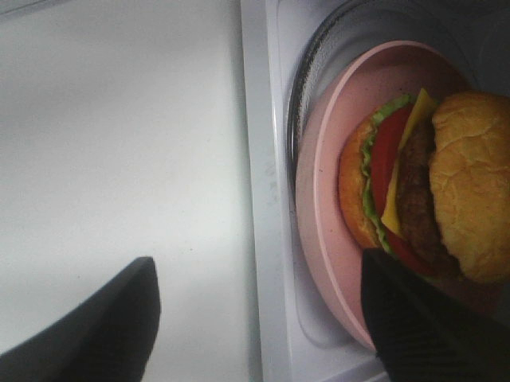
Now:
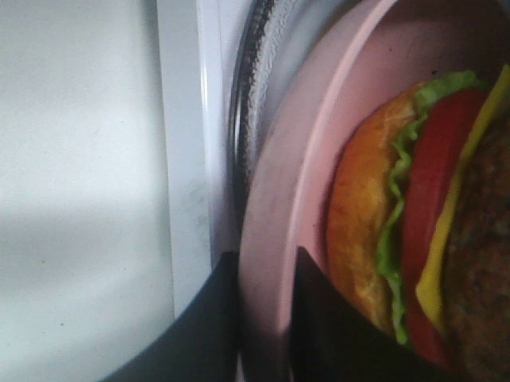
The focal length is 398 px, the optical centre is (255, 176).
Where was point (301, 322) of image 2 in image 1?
on the gripper
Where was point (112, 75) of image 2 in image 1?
[219, 114]
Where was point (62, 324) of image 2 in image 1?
[192, 251]
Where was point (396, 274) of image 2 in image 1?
[375, 215]
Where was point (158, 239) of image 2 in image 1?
[241, 209]
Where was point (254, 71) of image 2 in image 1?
[299, 110]
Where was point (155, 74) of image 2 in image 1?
[240, 113]
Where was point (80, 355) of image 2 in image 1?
[200, 271]
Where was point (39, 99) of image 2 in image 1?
[185, 127]
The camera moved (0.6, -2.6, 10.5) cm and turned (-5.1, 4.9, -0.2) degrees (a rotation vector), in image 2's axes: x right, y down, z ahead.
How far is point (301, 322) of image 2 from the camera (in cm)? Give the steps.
In image 1: it moves with the camera, so can't triangulate
Estimated depth ≈ 8.8 cm
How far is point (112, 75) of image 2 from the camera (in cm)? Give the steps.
In image 1: (219, 114)
Lens distortion: small
With the camera's turn undone = (219, 114) rotated by (5.1, -4.9, 0.2) degrees = (184, 76)
Shift in x = 184 − 112 = 72 px
Pixels from centre = 184 − 255 = -71 px
Depth = (focal length × move right − pixels from centre × move ahead) / shift = (398 × 0.6 − (-71) × 10.5) / 72 = (238.8 − (-745.5)) / 72 = 984.3 / 72 = 13.7 cm
